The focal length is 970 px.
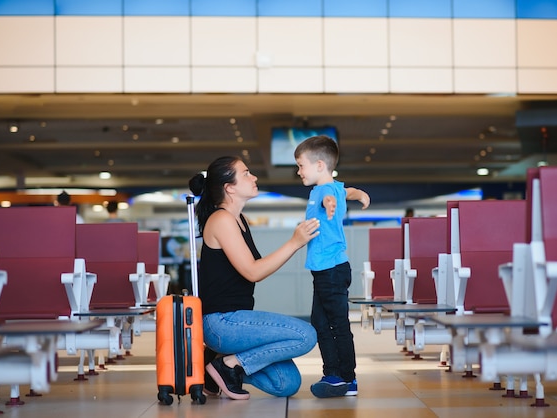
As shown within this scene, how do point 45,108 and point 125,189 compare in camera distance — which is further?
point 125,189

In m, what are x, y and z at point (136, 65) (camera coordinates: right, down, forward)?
(-2.48, -2.50, 16.90)

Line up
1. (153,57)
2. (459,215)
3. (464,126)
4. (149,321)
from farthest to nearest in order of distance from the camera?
(464,126), (153,57), (149,321), (459,215)

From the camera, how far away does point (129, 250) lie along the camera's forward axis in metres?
8.09

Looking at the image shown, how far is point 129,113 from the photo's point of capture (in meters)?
19.3

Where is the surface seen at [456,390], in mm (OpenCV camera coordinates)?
(1071, 1092, 5818)

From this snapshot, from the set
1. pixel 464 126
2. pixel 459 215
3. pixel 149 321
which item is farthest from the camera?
pixel 464 126

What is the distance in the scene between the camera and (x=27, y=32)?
16869mm

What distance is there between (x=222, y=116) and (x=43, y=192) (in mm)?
10523

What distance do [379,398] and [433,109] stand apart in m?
14.3

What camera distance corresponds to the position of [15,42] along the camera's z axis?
1685cm

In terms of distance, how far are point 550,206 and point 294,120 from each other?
16134 mm

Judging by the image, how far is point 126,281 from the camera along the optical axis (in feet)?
26.6

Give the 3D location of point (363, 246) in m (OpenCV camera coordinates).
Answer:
(1.30, 0.57, 14.79)

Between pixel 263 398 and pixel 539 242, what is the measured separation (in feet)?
7.20

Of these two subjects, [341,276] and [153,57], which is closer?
[341,276]

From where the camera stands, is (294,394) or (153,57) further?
(153,57)

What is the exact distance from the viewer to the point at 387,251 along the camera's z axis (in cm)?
970

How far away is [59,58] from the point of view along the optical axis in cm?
1683

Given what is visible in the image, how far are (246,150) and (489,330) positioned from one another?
2137 cm

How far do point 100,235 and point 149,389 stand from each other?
2.24 m

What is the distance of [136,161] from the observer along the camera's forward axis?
88.4 ft

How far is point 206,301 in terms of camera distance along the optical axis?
5.29 meters
